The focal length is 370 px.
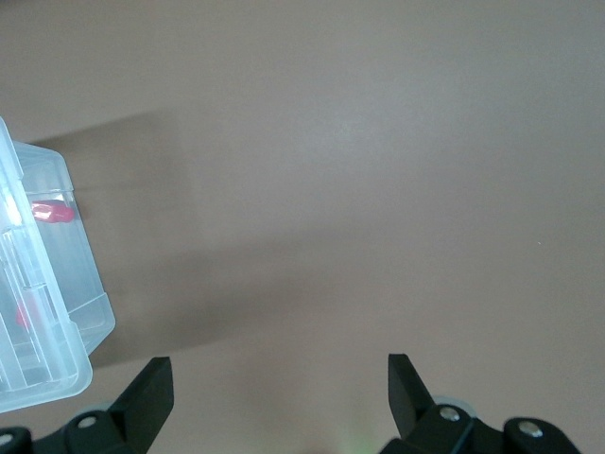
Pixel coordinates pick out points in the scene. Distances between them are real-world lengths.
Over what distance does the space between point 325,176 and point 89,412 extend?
538 millimetres

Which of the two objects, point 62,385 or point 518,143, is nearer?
point 62,385

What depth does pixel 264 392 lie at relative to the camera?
0.668 m

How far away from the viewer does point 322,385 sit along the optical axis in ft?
2.176

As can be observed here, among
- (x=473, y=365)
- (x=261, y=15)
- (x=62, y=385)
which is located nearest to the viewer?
(x=62, y=385)

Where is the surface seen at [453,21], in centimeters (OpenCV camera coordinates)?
(23.8, -33.2, 58.1)

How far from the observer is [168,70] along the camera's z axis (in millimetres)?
603

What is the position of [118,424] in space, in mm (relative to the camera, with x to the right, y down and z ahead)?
(-57, 60, 111)

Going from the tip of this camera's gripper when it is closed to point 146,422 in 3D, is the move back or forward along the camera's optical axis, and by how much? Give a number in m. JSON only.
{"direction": "back", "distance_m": 0.038}

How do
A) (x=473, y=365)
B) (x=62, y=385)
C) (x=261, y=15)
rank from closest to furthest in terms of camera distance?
1. (x=62, y=385)
2. (x=261, y=15)
3. (x=473, y=365)

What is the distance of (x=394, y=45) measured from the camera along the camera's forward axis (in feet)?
1.929

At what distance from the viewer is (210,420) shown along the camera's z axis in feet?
2.227

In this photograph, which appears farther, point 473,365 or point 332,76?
point 473,365

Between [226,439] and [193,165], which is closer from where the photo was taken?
[193,165]

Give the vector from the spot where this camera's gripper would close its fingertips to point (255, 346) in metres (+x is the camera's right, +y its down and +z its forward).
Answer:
(-0.077, 0.152, 0.493)

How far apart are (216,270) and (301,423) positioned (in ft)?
1.063

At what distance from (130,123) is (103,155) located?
74mm

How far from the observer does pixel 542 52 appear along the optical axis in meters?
0.583

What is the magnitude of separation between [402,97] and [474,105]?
119 millimetres

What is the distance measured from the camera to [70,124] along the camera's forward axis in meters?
0.618

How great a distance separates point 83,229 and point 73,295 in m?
0.118

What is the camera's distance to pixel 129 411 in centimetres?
11.5

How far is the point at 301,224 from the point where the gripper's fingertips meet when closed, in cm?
46.9

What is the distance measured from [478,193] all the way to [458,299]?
0.186m

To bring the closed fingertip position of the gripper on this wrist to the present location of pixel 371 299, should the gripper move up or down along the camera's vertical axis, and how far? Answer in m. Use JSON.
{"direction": "down", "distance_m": 0.064}

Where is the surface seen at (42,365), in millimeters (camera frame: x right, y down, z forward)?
(-360, 187, 496)

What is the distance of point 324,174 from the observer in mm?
617
